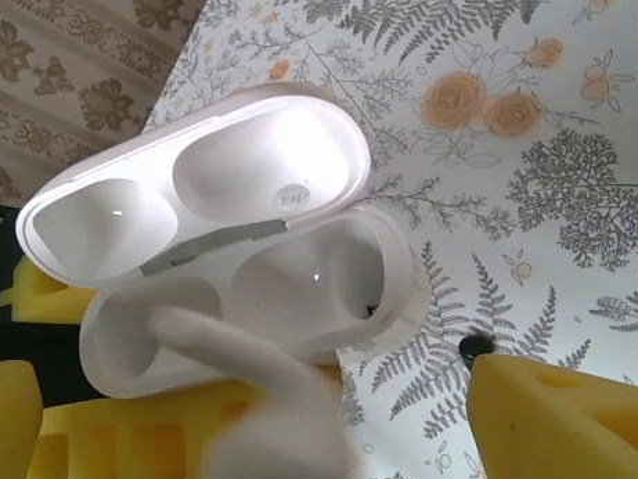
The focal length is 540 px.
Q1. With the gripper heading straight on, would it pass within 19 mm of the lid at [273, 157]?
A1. No.

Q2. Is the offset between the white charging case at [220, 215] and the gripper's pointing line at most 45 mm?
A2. Yes.

